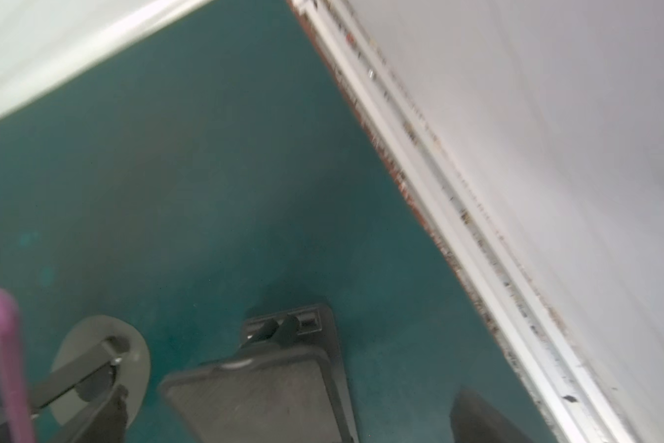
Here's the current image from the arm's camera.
From the camera's viewpoint, is the empty black stand at column 259, row 405 to the left of the gripper? True or false?
=> True.
Quick check: if the gripper pushes 0.56 inches straight ahead, do the fingertips go beyond the empty black stand at column 259, row 405? True or false?
=> False.
